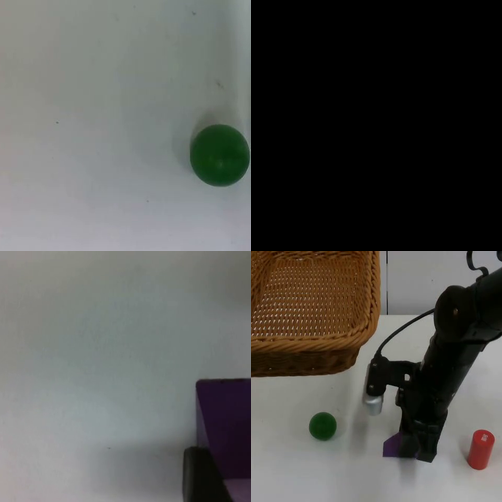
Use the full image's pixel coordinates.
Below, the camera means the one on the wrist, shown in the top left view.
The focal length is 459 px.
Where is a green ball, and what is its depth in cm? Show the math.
Pixel: (219, 153)
Endpoints: (219, 124), (219, 186)
Size in pixels = 186 - 124 = 62 px
Real size ≈ 4.5 cm
Distance = focal length * real size / size in pixels = 459 * 4.5 / 62 = 33.3 cm
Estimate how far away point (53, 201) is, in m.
0.298
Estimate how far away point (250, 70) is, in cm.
37.8
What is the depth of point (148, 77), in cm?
33.9
